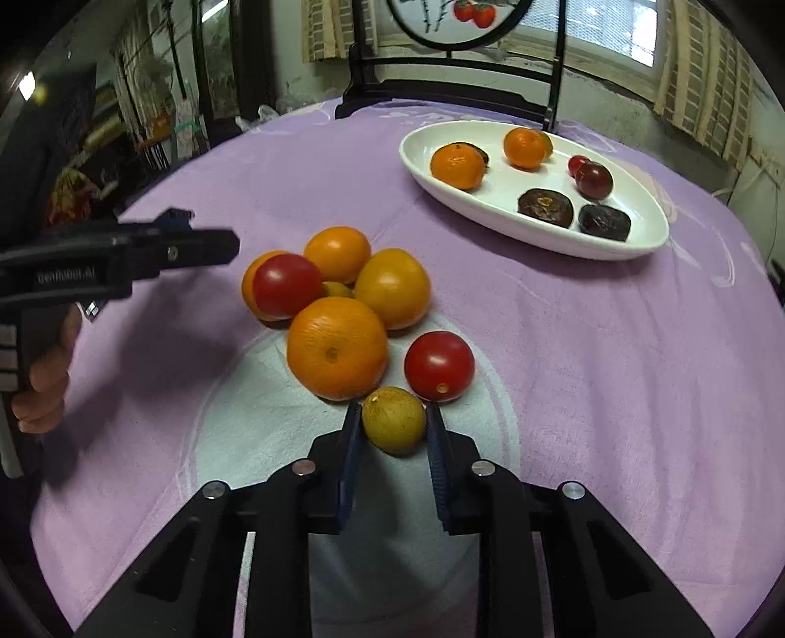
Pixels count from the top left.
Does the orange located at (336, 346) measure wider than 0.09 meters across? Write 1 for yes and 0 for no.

0

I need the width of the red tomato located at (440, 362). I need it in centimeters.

2.9 centimeters

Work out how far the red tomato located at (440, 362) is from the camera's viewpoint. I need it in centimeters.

It's about 11.7 centimeters away.

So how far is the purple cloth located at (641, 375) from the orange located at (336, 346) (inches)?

6.5 inches or so.

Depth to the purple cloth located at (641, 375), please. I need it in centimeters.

Approximately 12.8 centimeters.

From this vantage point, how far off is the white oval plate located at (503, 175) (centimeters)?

Looks like 24.6 centimeters.

